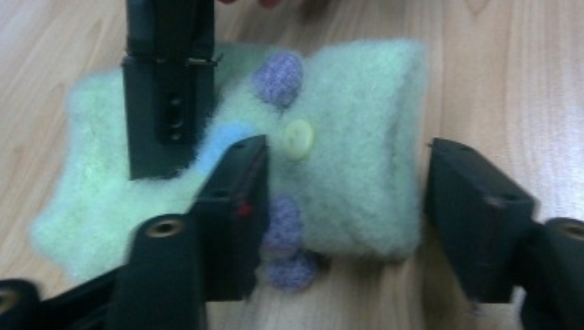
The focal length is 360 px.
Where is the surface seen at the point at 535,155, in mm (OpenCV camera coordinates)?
(74, -3, 104)

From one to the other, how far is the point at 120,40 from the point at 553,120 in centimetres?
22.2

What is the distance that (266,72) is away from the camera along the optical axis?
0.336 ft

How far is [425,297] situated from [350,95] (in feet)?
0.195

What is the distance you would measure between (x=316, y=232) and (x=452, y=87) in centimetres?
7.4

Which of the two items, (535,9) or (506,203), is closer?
(506,203)

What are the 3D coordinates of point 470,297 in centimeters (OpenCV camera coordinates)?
(3.7, 2.8, 7.4)

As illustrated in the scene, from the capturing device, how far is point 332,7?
16.4 cm

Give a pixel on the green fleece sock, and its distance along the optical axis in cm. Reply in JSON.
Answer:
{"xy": [337, 173], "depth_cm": 9.1}

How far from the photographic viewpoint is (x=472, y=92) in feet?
0.394

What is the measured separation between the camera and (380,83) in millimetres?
91

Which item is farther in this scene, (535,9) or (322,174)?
(535,9)

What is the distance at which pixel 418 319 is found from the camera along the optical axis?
97 millimetres

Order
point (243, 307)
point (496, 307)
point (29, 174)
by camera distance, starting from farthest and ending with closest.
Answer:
point (29, 174) > point (243, 307) > point (496, 307)

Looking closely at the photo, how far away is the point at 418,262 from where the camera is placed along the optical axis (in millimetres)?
103

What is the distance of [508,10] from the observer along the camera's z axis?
12.9cm

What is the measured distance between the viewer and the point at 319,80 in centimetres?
10.0

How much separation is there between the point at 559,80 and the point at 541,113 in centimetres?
1.4
